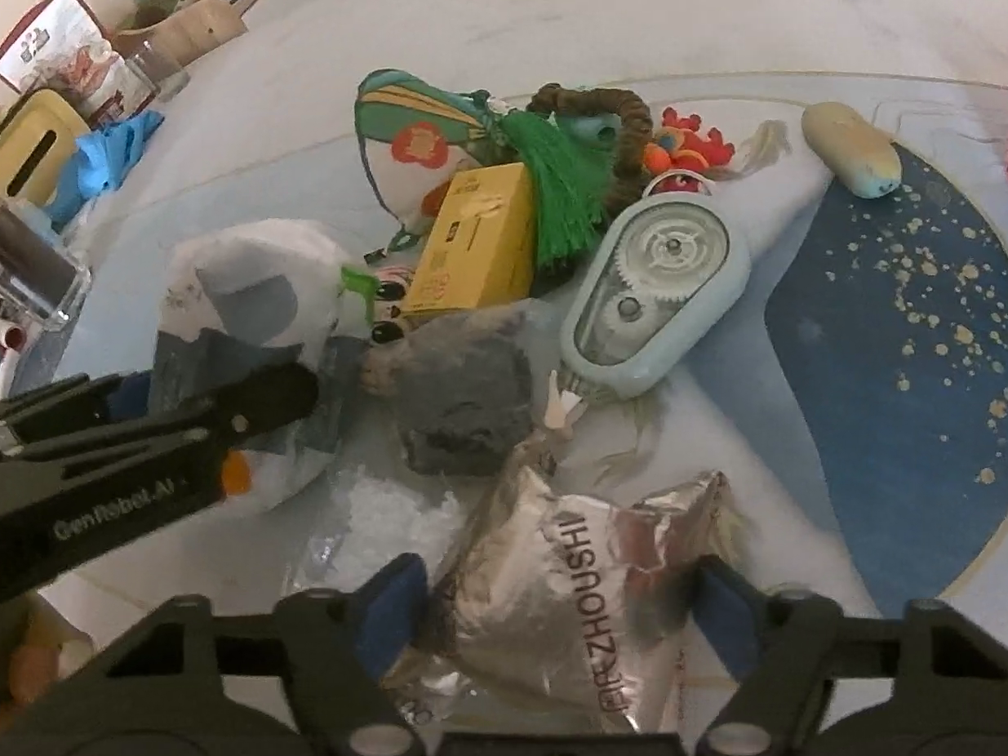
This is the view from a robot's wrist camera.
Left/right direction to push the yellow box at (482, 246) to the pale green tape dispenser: right.
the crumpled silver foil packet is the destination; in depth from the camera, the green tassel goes closer
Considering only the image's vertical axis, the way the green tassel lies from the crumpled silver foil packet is up.
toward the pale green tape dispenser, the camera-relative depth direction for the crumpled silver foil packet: farther
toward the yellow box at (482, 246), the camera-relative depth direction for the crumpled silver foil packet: farther
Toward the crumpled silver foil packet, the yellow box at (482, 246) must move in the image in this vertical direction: down.
